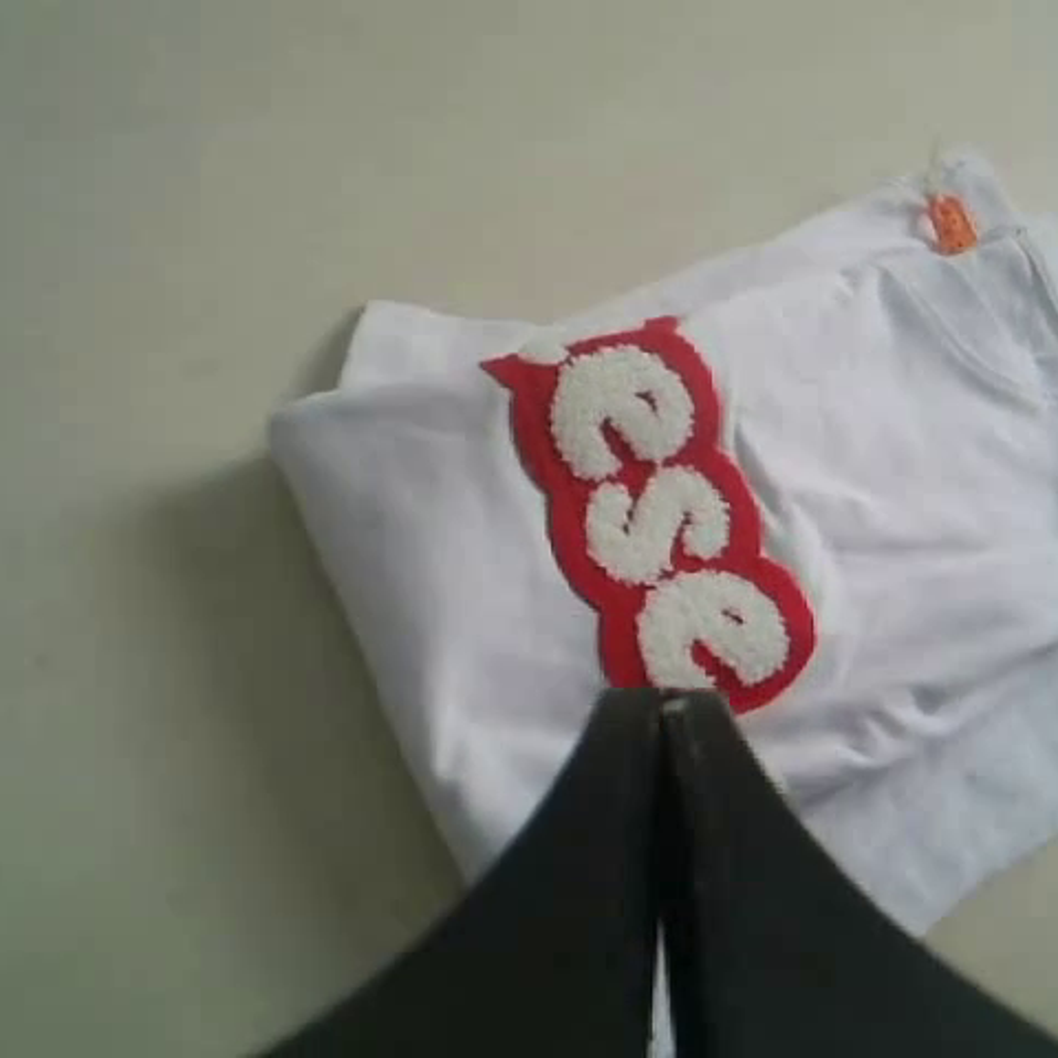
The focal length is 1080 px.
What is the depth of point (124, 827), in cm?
29.2
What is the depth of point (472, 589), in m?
0.30
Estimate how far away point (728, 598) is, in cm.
33.1
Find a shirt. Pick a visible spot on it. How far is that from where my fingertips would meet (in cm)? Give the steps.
Where the fingertips would meet: at (670, 768), depth ≈ 12.0 cm
Shirt: at (946, 508), depth ≈ 37.9 cm
Ahead = object depth - fingertip depth = 37.9 - 12.0 = 25.9 cm
Right of the fingertips ≈ 10.0 cm
Down from the fingertips ≈ -2.2 cm
Total distance = √(ahead² + right² + down²) = √(25.9² + 10.0² + (-2.2)²) = 27.9 cm
